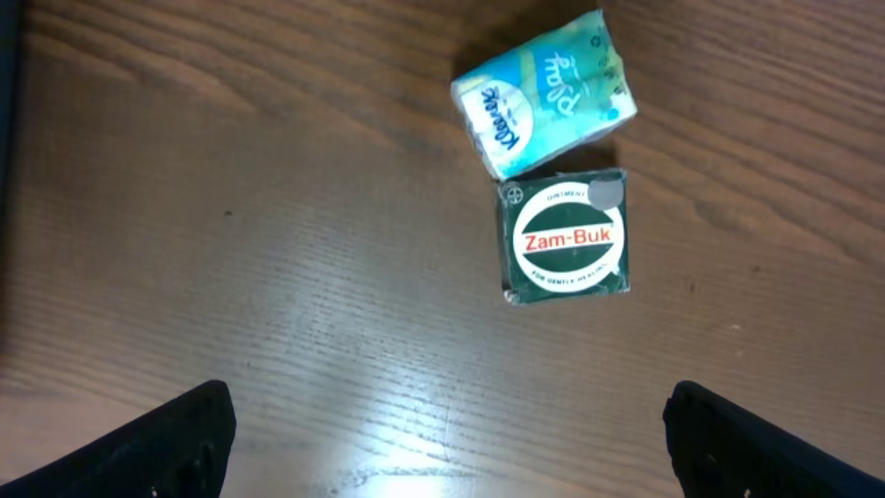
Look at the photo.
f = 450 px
So the gripper opens to 20 millimetres. Is the teal tissue pack narrow enough for it? Yes or no?
Answer:
no
How far should the teal tissue pack at pixel column 545, row 98 move left/right, up/down and forward/back, in the camera's frame, to reach where the green Zam-Buk box at pixel column 560, row 212 is?
Answer:
12 millimetres to the right, 49 millimetres down, 20 millimetres forward
At a 100 millimetres opening, is the green Zam-Buk box at pixel column 560, row 212 narrow enough for the gripper fingers? Yes or no?
Answer:
yes
